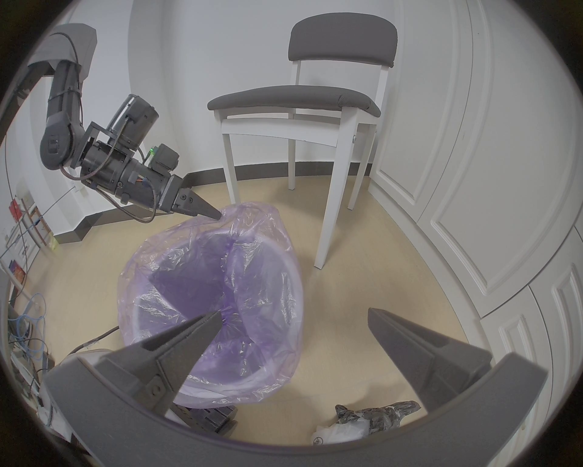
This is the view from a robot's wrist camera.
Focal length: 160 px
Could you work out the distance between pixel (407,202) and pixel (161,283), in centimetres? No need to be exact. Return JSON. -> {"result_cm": 77}
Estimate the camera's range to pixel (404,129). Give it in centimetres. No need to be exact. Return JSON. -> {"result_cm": 47}
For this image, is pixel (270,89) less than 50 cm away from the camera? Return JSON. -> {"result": true}
